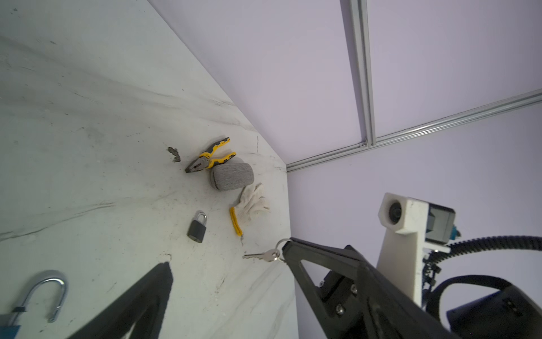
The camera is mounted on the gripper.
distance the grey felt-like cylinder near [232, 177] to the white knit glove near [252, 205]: 13 centimetres
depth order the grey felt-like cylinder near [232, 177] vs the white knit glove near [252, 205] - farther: The white knit glove
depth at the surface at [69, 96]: 24 centimetres
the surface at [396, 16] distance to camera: 43 centimetres
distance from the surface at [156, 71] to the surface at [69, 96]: 16 centimetres
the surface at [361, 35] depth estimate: 45 centimetres
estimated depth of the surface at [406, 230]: 16 centimetres
